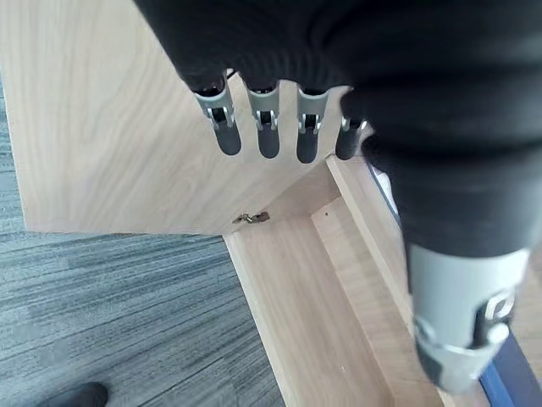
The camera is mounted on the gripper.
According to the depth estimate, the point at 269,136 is 173 mm from the camera.
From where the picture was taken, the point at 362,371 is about 684 mm away.
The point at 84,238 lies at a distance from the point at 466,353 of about 627 mm.
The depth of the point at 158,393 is 493 mm.
